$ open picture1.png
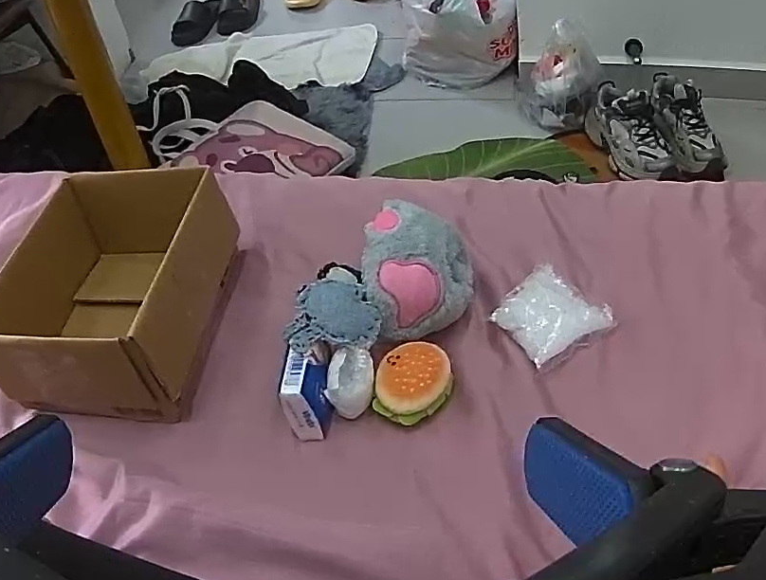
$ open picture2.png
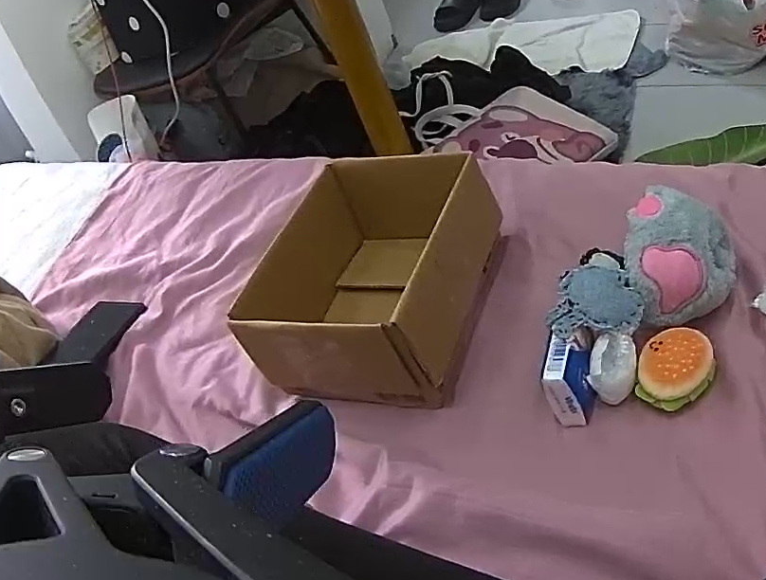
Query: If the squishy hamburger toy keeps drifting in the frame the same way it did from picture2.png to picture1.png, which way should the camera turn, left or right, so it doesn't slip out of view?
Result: Left
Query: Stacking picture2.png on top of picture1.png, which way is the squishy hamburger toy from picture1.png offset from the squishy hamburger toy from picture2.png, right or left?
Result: Left
